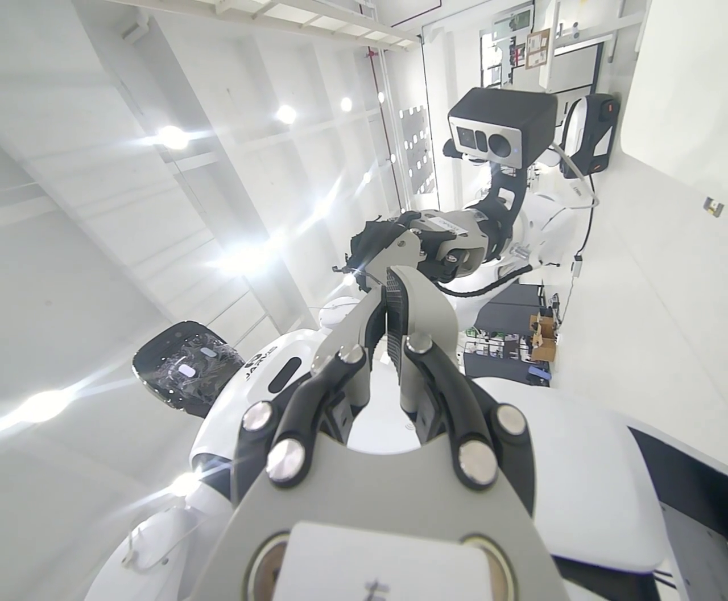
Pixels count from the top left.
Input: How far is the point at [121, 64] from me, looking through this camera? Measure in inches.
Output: 136.6 inches
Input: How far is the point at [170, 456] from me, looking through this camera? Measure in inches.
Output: 149.3 inches
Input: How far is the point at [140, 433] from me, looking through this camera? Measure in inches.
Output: 137.9 inches
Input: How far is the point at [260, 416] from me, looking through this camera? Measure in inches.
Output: 2.6 inches
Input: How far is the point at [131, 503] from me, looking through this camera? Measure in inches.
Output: 136.4 inches
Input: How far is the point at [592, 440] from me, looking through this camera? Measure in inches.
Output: 11.0 inches
